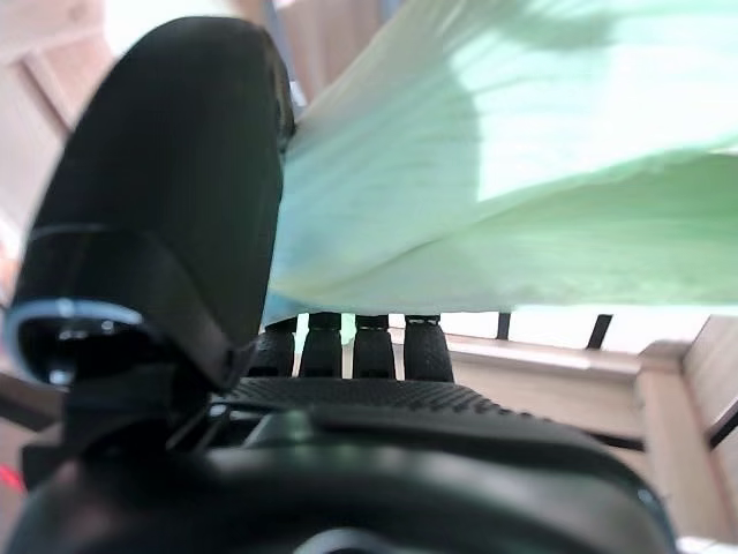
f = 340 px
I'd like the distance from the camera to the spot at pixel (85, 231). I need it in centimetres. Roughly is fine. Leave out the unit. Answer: 5
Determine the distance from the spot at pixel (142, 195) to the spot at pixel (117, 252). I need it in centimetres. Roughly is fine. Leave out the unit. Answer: 1
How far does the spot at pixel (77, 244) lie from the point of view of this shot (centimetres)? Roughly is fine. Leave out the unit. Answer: 5
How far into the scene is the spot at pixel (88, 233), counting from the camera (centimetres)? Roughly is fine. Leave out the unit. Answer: 5
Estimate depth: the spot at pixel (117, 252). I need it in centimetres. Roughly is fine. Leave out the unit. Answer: 5
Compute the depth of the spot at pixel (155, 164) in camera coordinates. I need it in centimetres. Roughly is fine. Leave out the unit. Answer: 5
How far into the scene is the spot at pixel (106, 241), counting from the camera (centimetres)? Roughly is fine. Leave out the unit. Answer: 5
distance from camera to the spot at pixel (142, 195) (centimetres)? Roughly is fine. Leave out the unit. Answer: 5
